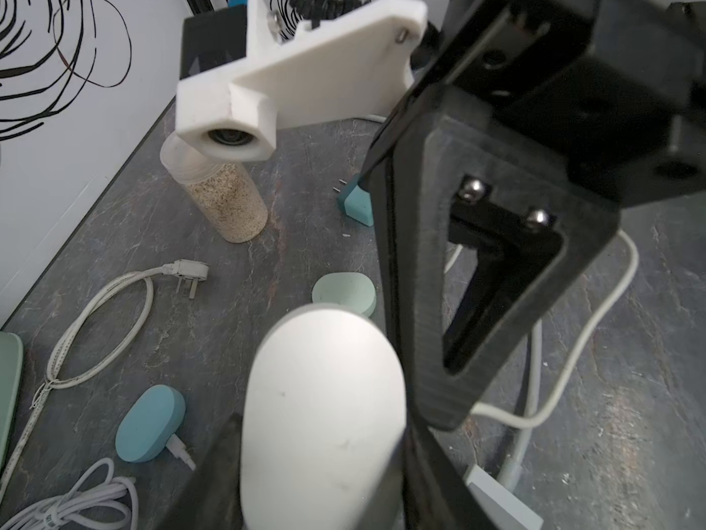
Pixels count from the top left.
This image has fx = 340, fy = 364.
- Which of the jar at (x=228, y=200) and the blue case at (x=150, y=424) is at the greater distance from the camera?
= jar
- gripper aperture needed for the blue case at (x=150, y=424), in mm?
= 44
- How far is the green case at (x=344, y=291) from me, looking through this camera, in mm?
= 314
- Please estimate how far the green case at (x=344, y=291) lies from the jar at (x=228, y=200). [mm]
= 147
